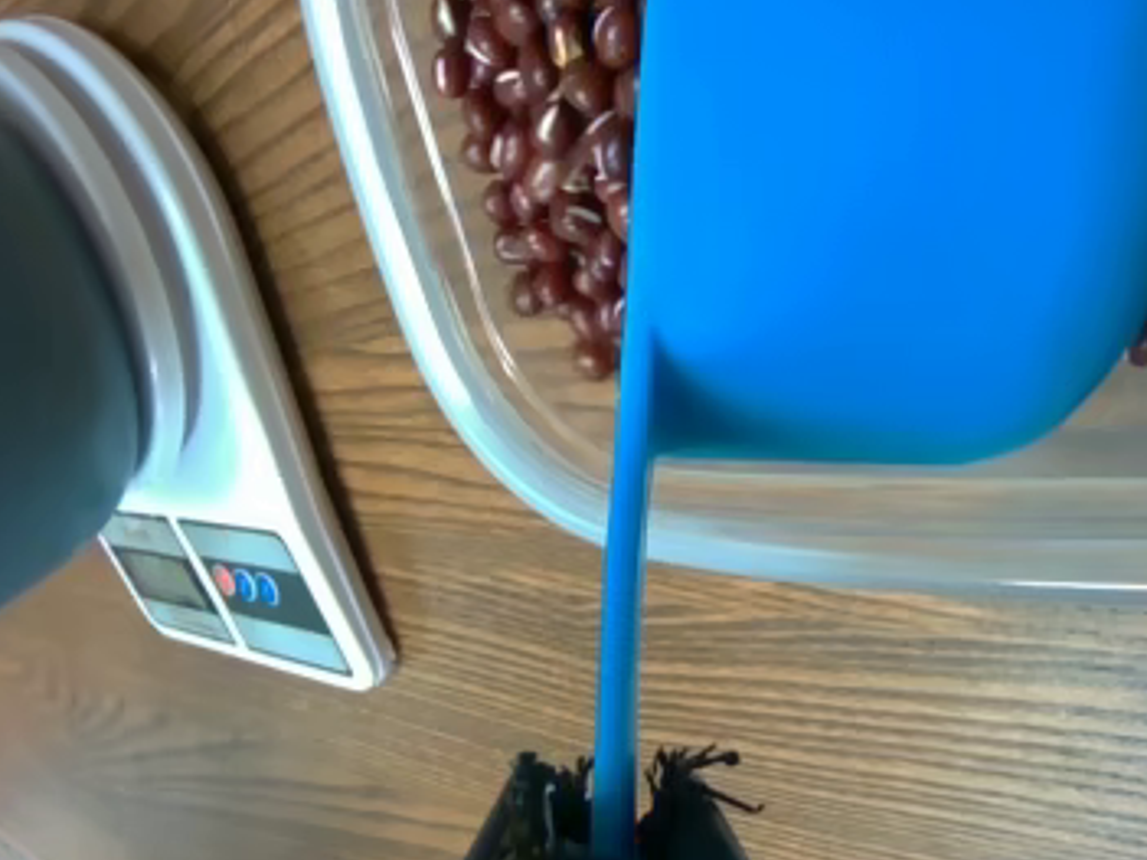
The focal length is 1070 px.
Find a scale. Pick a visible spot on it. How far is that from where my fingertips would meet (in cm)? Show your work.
Where the fingertips would meet: pixel (635, 822), depth ≈ 9.5 cm
Scale: pixel (223, 534), depth ≈ 34.2 cm
Ahead = object depth - fingertip depth = 34.2 - 9.5 = 24.7 cm
Right of the fingertips ≈ -13.3 cm
Down from the fingertips ≈ -0.2 cm
Distance = √(ahead² + right² + down²) = √(24.7² + (-13.3)² + (-0.2)²) = 28.1 cm
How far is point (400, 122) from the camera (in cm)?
14.8
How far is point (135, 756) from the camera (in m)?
0.547
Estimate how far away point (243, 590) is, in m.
0.355
